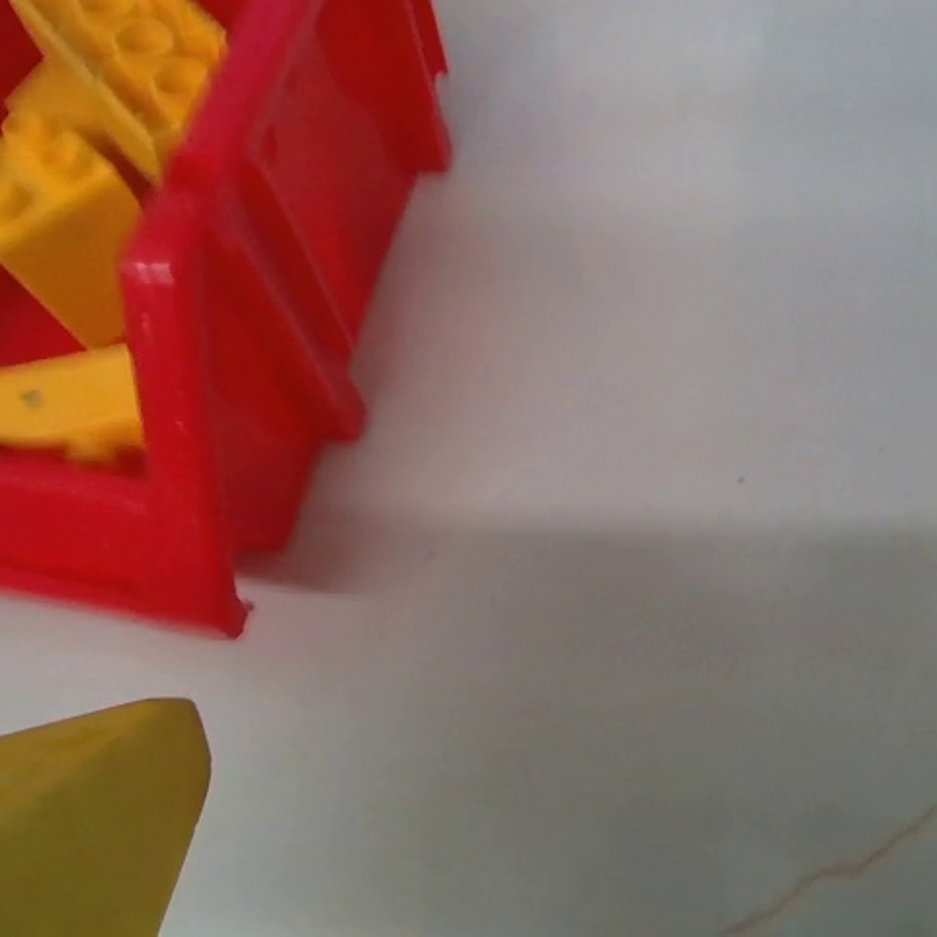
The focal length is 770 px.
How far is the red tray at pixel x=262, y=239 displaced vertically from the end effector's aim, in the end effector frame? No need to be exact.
5 centimetres up
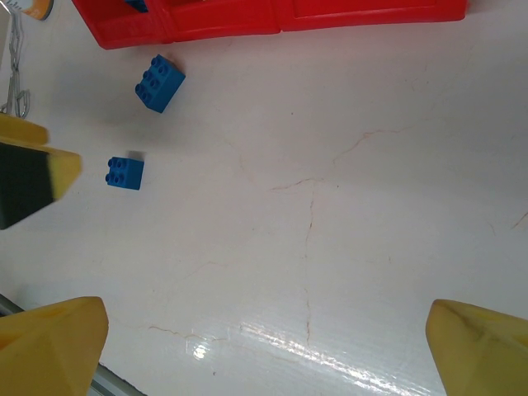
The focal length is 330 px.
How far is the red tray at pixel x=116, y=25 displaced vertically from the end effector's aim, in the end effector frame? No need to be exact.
8 centimetres up
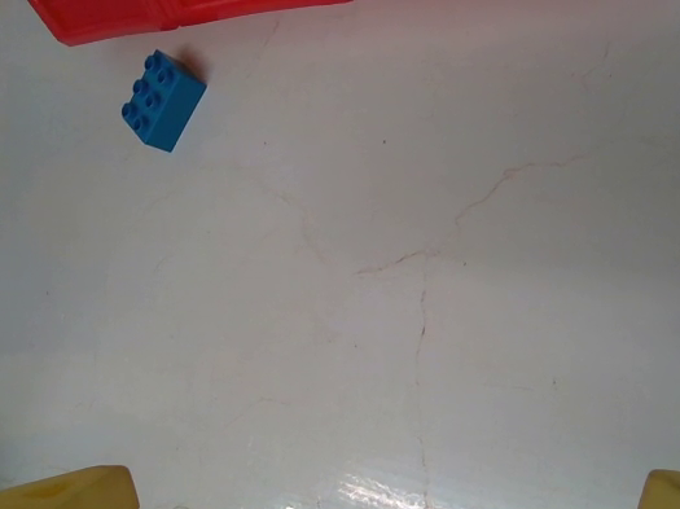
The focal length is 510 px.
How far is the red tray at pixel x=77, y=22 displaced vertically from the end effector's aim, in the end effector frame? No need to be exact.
9 centimetres up
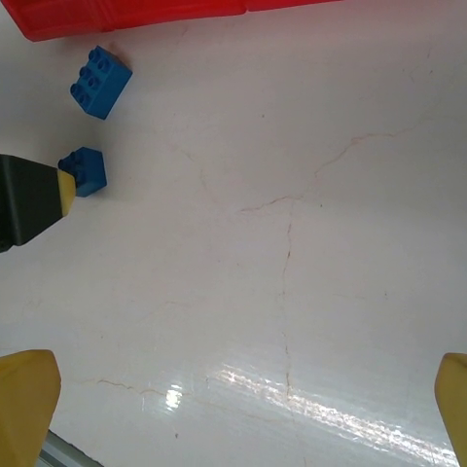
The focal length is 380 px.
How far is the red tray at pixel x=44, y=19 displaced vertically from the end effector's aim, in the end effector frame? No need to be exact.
9 centimetres up
